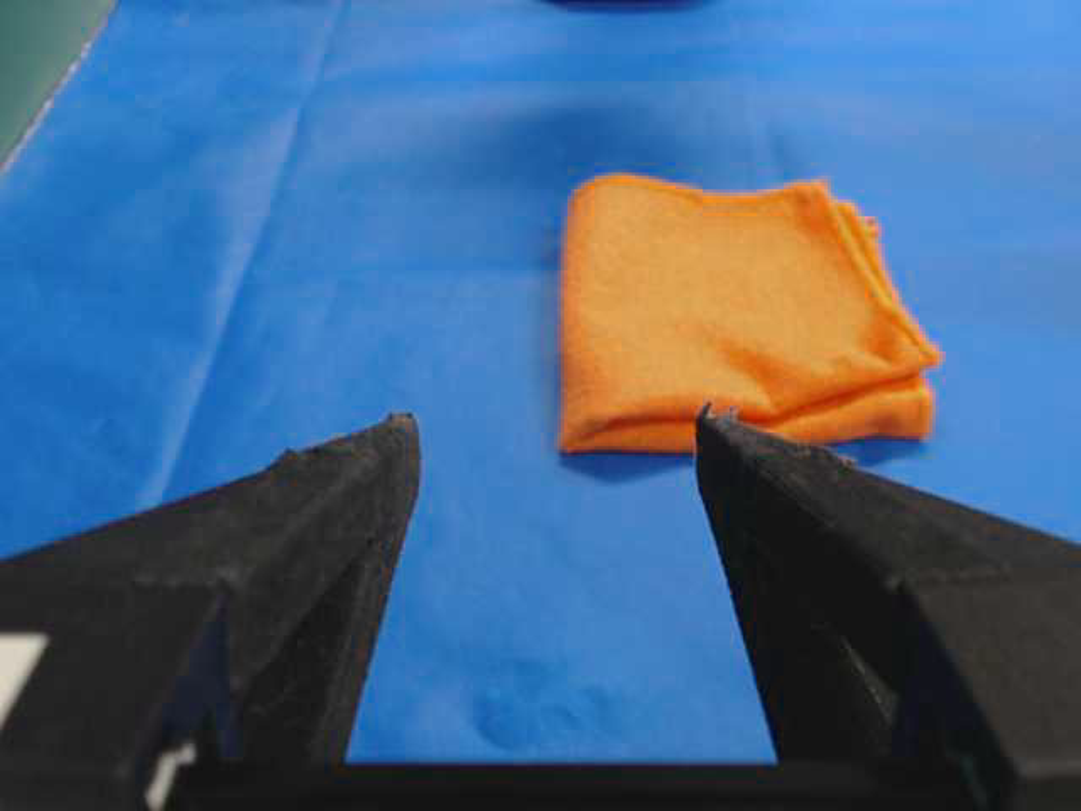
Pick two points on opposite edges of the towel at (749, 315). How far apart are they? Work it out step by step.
Real size ≈ 14.2 cm
Endpoints: (561, 315), (907, 315)
Size in pixels = 907 − 561 = 346 px
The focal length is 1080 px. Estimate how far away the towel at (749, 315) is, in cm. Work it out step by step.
Depth = focal length × real size ÷ size in pixels = 1080 × 14.2 ÷ 346 = 44.3 cm
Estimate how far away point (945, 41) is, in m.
0.659
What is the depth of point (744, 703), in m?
0.351
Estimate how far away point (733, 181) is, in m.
0.562
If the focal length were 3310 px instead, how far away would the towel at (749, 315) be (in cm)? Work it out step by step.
Depth = focal length × real size ÷ size in pixels = 3310 × 14.2 ÷ 346 = 135.8 cm
